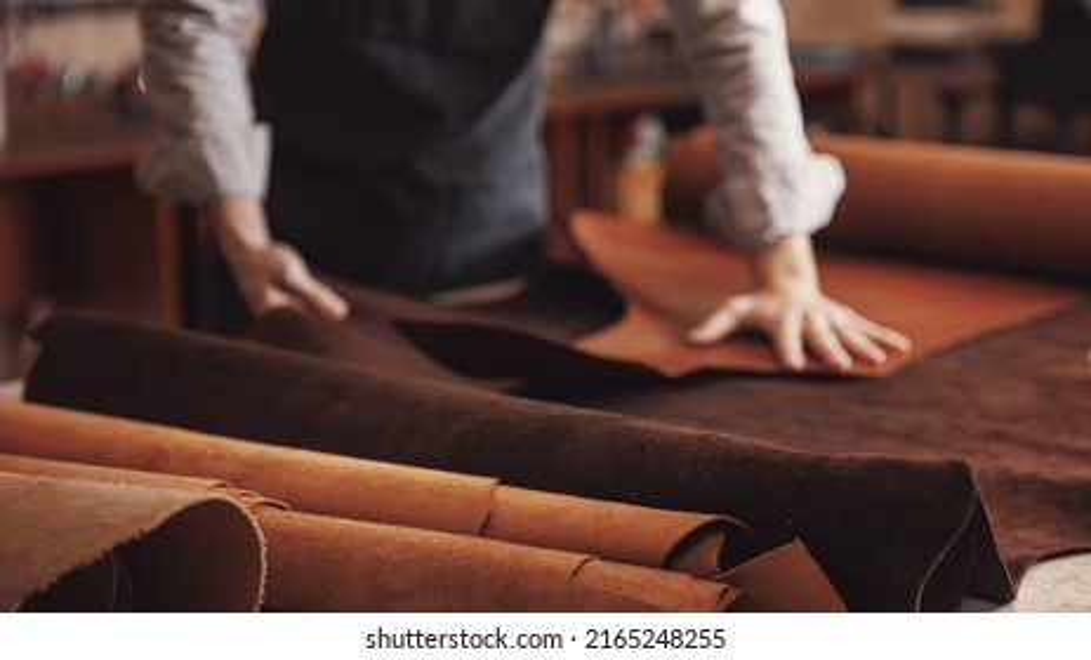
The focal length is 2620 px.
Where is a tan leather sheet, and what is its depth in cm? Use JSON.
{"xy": [712, 274], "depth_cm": 273.0}
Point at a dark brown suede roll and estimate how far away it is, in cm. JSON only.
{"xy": [552, 451], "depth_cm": 191.0}
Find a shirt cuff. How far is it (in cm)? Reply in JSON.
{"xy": [776, 201], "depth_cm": 248.5}
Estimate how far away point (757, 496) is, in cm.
180.7
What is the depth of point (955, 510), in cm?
176.0
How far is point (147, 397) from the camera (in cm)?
212.8
